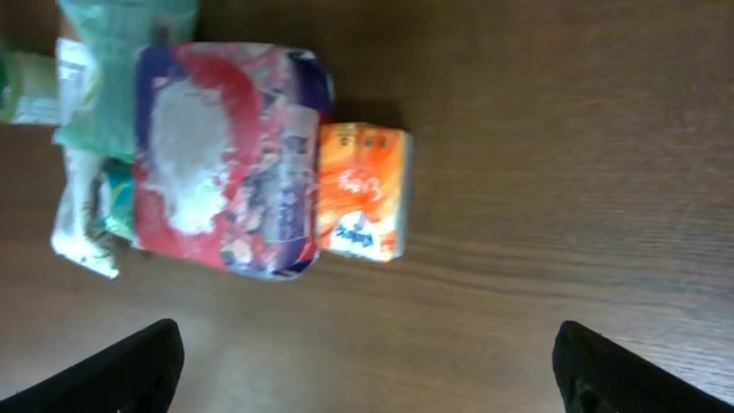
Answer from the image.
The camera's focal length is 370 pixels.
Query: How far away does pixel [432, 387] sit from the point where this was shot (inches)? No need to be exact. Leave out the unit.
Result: 10
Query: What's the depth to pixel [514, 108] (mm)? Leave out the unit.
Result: 207
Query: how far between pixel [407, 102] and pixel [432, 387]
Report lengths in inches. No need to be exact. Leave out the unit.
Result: 7
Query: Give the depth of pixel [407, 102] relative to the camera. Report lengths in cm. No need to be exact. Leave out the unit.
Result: 23
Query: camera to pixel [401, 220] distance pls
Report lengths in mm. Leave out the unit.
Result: 226
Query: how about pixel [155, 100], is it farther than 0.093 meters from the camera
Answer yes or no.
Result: yes
